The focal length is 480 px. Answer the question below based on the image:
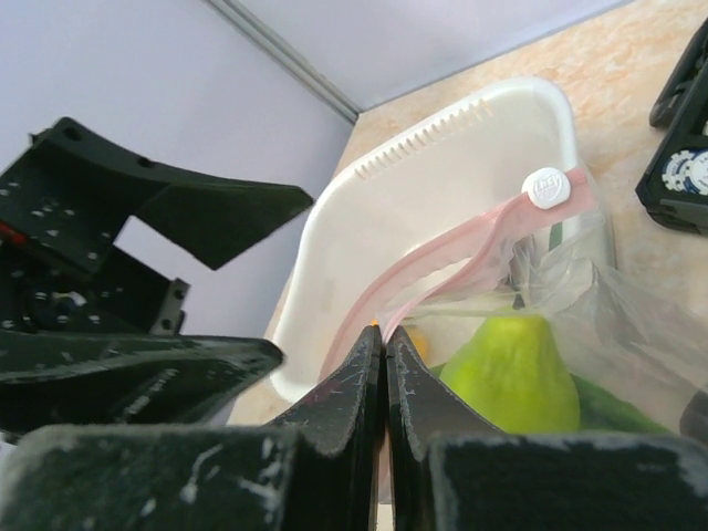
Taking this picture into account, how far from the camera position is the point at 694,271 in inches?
14.43

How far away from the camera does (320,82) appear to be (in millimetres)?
993

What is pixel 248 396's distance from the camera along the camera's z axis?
0.811 metres

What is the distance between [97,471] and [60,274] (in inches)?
8.45

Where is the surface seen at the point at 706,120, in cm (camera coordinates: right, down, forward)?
(29.8, -12.4, 37.6)

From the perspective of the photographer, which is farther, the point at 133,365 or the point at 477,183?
the point at 477,183

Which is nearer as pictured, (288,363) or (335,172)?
(288,363)

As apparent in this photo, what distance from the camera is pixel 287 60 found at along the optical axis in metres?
0.957

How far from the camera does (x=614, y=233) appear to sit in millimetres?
435

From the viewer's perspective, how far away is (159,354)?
163mm

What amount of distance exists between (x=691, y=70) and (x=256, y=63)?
0.745 meters

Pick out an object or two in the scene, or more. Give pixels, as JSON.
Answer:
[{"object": "pink zipper", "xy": [449, 251]}]

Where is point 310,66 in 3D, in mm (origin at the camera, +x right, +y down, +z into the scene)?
(-86, -400, 975)

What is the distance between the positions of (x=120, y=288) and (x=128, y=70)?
27.61 inches

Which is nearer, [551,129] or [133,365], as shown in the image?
[133,365]

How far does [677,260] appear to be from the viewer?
1.250 feet

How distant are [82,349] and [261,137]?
2.708ft

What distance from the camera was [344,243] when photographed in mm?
607
